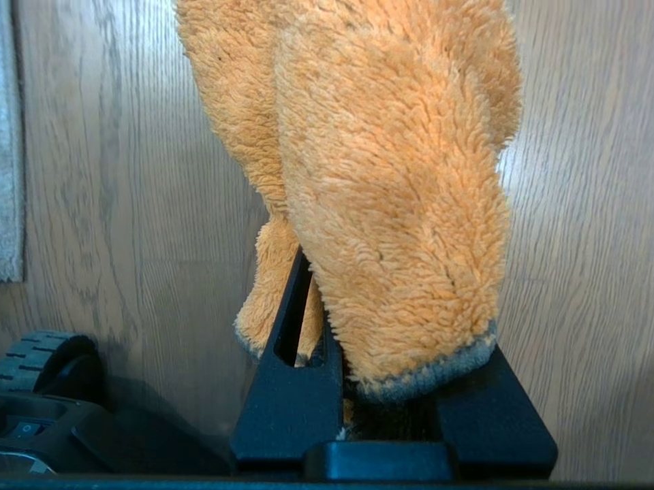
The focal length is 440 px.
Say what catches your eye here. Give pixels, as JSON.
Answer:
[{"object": "cloth", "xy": [384, 190]}]

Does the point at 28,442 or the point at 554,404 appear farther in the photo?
the point at 554,404

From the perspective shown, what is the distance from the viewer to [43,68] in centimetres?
51.6

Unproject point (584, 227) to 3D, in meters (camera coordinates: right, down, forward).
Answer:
(0.307, -0.021, 0.518)

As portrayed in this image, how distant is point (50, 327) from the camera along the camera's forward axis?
1.876ft

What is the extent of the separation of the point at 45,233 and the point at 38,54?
212 mm

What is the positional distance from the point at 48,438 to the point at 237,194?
30.5 cm

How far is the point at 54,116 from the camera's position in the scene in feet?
1.723

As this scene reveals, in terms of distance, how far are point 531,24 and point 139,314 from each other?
22.83 inches

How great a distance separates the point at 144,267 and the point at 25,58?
27.9 centimetres

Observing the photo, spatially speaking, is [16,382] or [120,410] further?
[120,410]

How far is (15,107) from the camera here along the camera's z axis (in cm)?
51.9

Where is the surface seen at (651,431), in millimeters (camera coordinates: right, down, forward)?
(420, 242, 558)

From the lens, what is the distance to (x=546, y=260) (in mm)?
526

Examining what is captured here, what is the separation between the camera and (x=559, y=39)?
1.588 feet

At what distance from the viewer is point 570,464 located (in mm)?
570

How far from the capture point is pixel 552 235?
520mm

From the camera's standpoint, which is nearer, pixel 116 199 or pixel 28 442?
pixel 28 442
